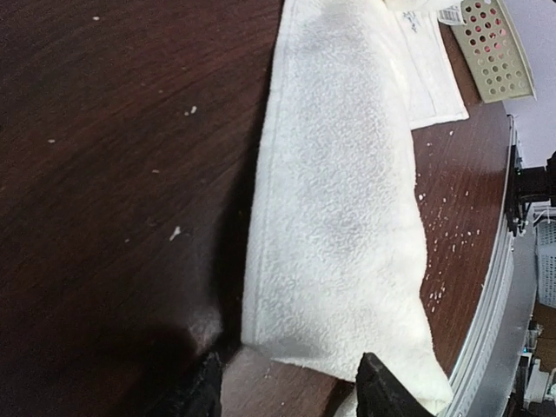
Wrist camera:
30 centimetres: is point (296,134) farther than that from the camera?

nope

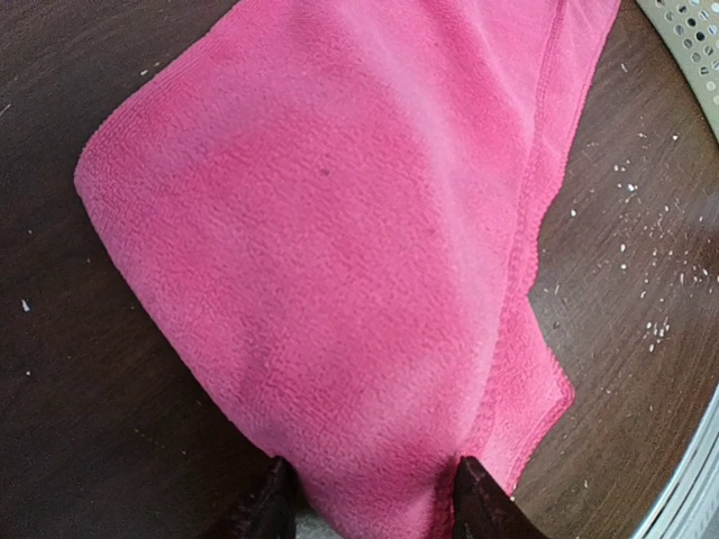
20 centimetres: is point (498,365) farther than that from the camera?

nope

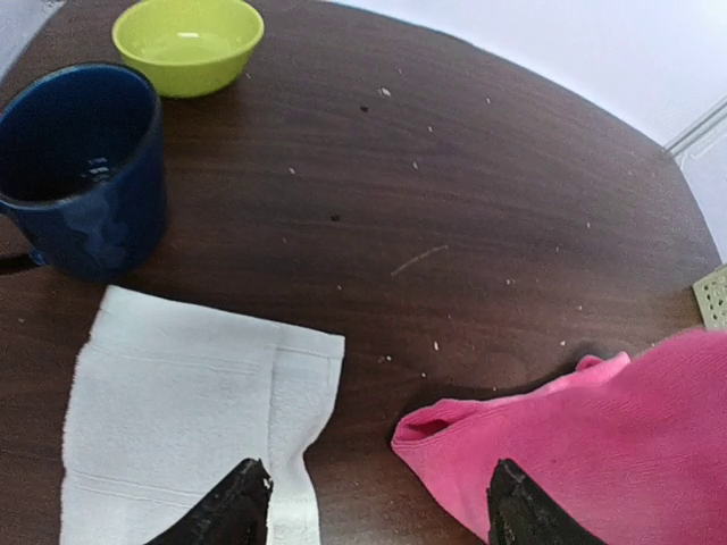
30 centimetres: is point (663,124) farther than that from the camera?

yep

